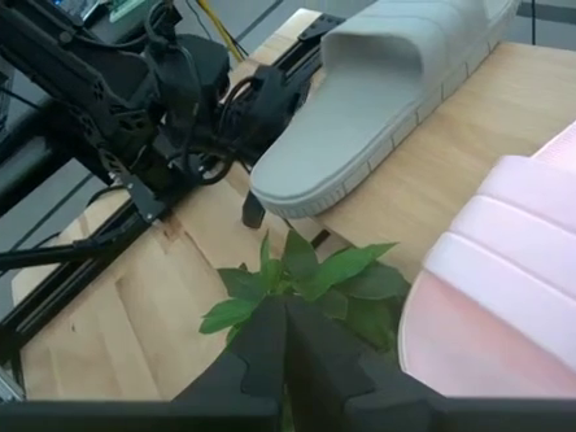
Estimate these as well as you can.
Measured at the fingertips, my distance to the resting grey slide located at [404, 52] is 24.3 cm.
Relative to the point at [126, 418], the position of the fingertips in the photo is higher.
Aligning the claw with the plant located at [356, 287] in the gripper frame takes 5.1 cm to the right and 5.3 cm down.
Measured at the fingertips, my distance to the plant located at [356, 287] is 13.6 cm.
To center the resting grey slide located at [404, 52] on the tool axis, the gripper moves 9.5 cm to the right and 7.3 cm up.
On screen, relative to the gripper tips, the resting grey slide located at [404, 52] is higher.
